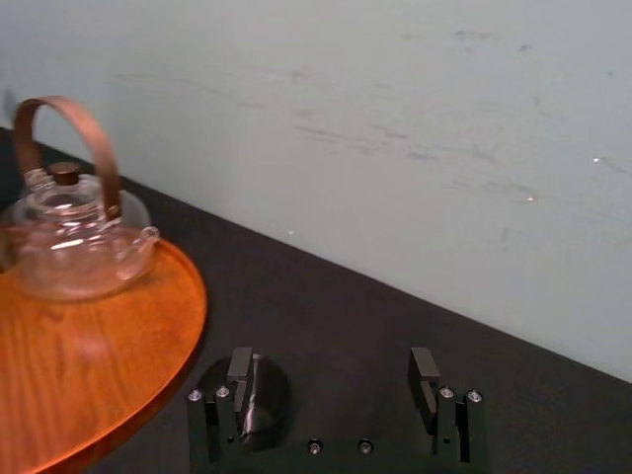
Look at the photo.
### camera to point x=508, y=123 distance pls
35.8 cm

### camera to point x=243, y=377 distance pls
16.0 cm

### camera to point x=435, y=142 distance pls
39.6 cm

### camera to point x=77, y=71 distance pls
60.9 cm

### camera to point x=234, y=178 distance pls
54.6 cm

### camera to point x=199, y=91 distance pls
51.1 cm

